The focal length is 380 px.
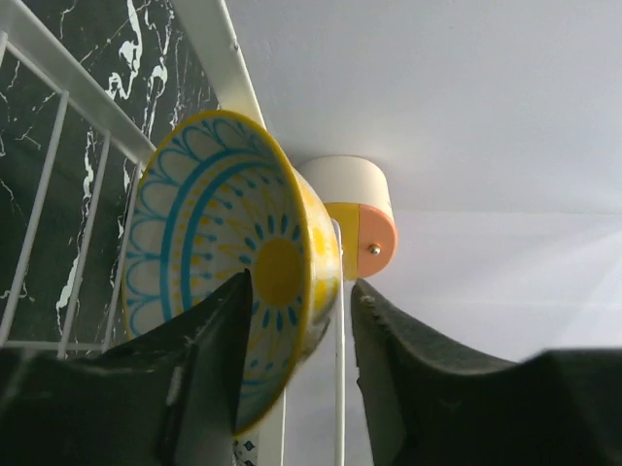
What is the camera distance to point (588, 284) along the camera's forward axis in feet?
2.993

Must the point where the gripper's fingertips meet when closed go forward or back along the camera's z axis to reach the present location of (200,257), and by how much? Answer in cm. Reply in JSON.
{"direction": "forward", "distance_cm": 2.1}

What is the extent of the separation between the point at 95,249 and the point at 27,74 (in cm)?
9.5

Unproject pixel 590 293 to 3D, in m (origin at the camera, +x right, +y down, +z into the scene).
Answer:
(0.688, 0.140, 0.904)

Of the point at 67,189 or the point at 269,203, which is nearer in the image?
the point at 269,203

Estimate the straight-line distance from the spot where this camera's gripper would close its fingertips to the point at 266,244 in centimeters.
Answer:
2.4

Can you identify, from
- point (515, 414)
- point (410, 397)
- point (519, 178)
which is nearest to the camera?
point (515, 414)

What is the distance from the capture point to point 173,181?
6.48 inches

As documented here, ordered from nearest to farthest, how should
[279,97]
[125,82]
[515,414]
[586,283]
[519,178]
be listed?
[515,414], [125,82], [279,97], [519,178], [586,283]

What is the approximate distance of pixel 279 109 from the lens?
0.658 m

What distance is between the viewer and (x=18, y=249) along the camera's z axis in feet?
0.544

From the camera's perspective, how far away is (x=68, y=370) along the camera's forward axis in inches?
1.64

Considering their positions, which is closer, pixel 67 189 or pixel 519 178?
pixel 67 189

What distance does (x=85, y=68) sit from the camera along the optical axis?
20.8 centimetres

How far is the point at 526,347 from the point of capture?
0.882 m

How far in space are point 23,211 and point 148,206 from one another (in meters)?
0.058

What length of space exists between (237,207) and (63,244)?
0.327 feet

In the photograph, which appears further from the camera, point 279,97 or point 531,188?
point 531,188

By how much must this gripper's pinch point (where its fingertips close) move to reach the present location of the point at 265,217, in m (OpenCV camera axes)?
(-0.014, -0.026, 0.011)

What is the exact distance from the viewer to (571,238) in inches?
37.74

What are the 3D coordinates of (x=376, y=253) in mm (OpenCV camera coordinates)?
(149, 37, 782)

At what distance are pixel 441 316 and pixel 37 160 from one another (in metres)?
0.918

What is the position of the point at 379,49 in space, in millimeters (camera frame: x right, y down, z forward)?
(107, -264, 534)

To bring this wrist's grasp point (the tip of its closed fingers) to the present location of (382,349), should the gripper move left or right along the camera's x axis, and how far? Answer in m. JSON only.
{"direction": "right", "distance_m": 0.020}

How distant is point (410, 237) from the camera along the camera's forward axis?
1005 mm

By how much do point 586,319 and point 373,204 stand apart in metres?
0.609

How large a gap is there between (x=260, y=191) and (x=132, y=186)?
0.469ft
